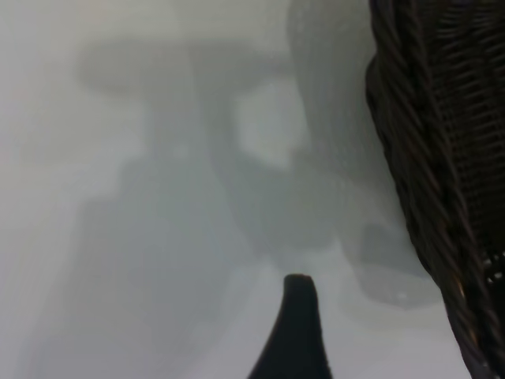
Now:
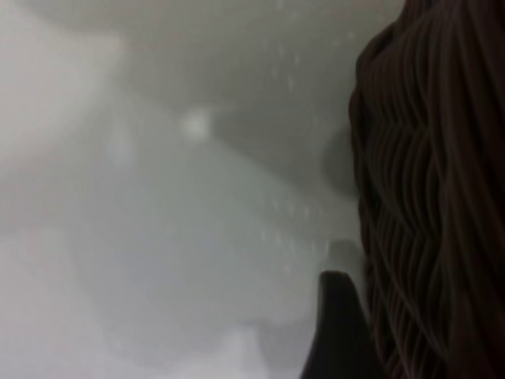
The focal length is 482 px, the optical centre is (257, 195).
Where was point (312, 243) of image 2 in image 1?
[363, 187]
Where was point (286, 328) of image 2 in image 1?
[358, 242]
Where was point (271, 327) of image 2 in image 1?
[349, 242]
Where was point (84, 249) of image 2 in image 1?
[237, 209]
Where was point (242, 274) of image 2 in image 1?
[325, 212]
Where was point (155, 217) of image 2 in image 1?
[271, 186]
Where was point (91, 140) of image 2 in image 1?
[232, 149]
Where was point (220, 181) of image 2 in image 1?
[302, 159]
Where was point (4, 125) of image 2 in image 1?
[189, 150]
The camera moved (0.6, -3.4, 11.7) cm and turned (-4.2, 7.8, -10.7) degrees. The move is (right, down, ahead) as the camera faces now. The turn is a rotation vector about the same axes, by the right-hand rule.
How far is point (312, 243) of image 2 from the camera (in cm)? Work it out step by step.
Same point in image 1: (363, 187)
Lens distortion: small
Corrected for the turn = (363, 187) rotated by (4.2, -7.8, 10.7) degrees = (299, 166)
Parallax in y = 166 - 243 = -77 px
Pixels from centre = 166 - 195 = -29 px
Depth = (focal length × move down - pixels from centre × move ahead) / parallax = (482 × (-3.4) - (-29) × 11.7) / (-77) = (-1638.8 - (-339.3)) / (-77) = -1299.5 / (-77) = 16.9 cm
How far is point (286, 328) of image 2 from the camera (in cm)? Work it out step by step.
Same point in image 1: (358, 242)
Lens distortion: small
Corrected for the turn = (358, 242) rotated by (4.2, -7.8, 10.7) degrees = (284, 218)
Parallax in y = 218 - 328 = -110 px
Pixels from centre = 218 - 195 = 23 px
Depth = (focal length × move down - pixels from centre × move ahead) / parallax = (482 × (-3.4) - 23 × 11.7) / (-110) = (-1638.8 - 269.1) / (-110) = -1907.9 / (-110) = 17.3 cm
